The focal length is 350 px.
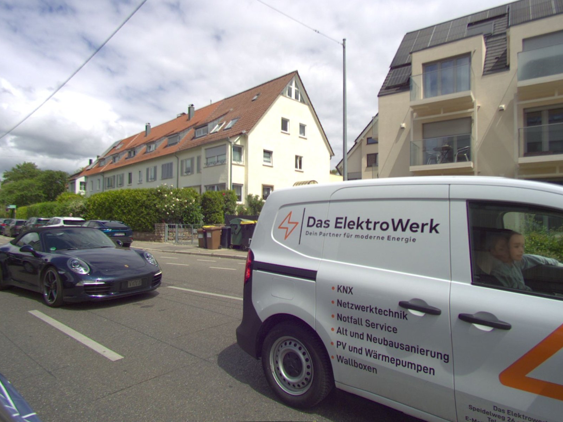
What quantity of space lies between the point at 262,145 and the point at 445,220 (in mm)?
26361

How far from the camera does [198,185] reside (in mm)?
30810

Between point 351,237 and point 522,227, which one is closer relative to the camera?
point 522,227

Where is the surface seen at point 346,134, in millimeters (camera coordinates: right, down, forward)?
(2465, -2798, 13259)

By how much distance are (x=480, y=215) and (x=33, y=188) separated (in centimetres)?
5618

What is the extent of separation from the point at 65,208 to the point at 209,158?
13.4 metres

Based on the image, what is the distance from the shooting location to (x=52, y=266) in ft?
19.9

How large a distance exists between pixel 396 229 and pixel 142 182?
40.5 m

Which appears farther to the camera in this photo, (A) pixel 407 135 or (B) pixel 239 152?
(B) pixel 239 152

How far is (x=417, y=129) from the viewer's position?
1624 cm

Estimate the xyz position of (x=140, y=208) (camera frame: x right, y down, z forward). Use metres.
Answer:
(-8.86, -0.14, 22.04)

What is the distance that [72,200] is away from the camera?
30.3 metres

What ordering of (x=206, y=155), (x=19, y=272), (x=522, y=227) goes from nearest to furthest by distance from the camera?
(x=522, y=227) < (x=19, y=272) < (x=206, y=155)

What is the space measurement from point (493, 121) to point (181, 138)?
1119 inches

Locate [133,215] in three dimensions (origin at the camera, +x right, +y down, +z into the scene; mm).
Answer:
(-9428, 297, 22361)

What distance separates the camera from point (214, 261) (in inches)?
528

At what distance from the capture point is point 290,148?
30.4 meters

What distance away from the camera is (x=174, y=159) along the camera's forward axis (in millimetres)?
34458

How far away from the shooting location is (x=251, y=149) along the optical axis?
2707cm

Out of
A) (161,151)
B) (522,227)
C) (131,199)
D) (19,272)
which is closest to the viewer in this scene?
(522,227)

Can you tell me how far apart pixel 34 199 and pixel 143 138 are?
16295 millimetres

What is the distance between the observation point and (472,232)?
83.1 inches

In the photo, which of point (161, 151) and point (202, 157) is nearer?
point (202, 157)
